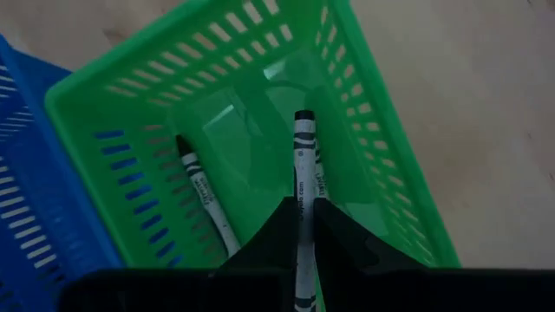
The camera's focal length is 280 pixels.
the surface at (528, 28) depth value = 0.117m
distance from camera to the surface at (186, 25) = 0.092m
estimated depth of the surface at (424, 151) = 0.133m
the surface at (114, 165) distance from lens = 0.117m
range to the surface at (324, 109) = 0.137m
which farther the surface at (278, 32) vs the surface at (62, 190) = the surface at (62, 190)
